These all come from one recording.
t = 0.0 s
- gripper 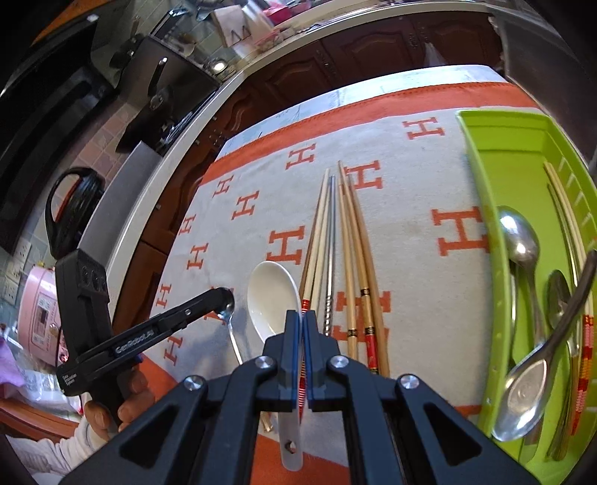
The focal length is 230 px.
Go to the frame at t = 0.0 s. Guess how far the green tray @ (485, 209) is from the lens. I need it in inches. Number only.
5.1
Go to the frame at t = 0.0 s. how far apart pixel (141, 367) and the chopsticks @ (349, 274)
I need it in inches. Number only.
15.9
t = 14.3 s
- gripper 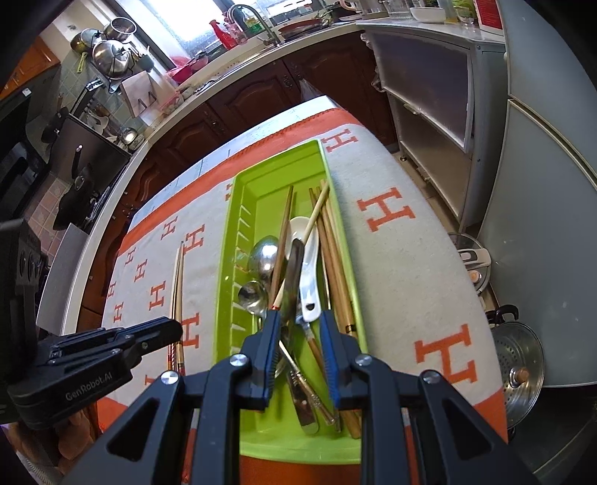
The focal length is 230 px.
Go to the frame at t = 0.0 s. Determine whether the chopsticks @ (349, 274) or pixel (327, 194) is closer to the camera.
chopsticks @ (349, 274)
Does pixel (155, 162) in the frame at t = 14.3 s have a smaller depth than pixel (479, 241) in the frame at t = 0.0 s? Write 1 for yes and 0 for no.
0
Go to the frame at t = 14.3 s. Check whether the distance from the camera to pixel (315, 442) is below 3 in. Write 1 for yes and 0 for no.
0
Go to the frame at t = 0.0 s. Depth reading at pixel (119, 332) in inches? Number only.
14.2
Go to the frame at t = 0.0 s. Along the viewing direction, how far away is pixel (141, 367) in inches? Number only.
12.2
